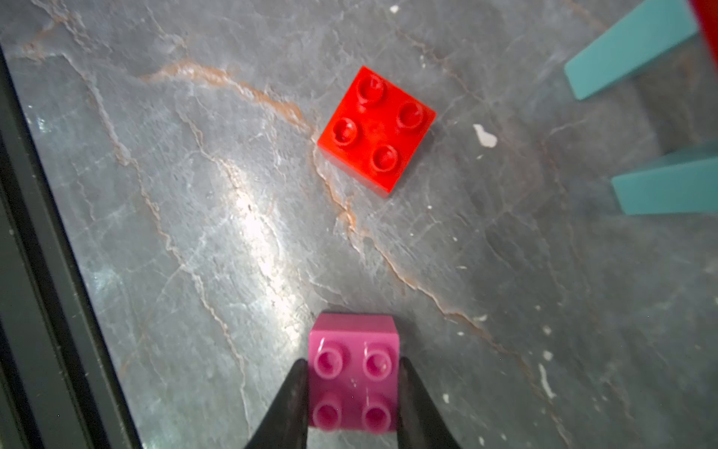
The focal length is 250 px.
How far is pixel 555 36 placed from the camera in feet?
0.345

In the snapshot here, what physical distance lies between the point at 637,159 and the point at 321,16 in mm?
144

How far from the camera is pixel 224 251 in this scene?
111 mm

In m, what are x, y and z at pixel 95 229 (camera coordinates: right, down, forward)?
(-0.117, 0.003, 0.114)

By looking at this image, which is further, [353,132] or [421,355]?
[421,355]

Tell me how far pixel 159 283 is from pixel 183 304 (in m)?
0.014

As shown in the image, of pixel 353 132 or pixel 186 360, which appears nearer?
pixel 353 132

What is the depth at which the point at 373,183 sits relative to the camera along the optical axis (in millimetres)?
90

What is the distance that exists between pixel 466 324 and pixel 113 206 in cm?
16.4

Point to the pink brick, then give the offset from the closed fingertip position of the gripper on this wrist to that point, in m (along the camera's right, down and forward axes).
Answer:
[354,341], offset (0.000, -0.012, -0.008)

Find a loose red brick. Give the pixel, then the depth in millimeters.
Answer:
(376, 130), 89 millimeters

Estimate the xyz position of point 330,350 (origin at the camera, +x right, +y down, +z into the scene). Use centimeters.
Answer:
(-0.7, 4.0, 8.5)

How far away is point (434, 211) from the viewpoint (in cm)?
10.7

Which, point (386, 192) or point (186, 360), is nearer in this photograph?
point (386, 192)

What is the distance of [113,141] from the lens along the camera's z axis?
4.51 inches

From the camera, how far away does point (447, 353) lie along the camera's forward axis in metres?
0.106

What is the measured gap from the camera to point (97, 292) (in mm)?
114

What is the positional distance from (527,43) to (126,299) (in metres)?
0.204

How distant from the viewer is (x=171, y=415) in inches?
4.39
